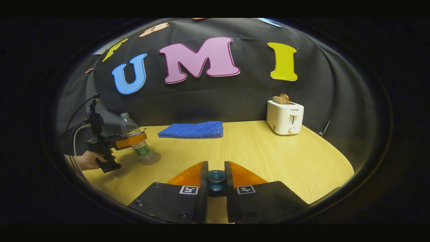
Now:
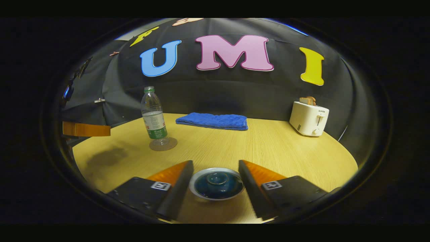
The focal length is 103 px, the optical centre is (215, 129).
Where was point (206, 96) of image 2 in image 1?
[181, 107]
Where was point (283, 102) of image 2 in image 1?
[256, 102]
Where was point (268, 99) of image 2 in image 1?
[240, 102]
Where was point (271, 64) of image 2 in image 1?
[237, 67]
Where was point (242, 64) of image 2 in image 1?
[207, 71]
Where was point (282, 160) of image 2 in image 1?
[253, 165]
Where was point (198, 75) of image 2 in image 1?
[168, 88]
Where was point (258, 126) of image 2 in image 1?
[234, 130]
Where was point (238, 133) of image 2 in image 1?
[213, 141]
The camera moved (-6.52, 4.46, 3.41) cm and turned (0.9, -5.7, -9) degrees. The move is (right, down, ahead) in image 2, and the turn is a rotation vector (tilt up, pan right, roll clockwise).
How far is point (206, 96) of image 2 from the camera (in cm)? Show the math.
In image 1: (181, 107)
Lens distortion: too large to triangulate
Depth ≈ 49.4 cm
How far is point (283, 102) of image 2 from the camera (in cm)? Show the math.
In image 1: (256, 102)
Lens distortion: too large to triangulate
Depth ≈ 40.1 cm
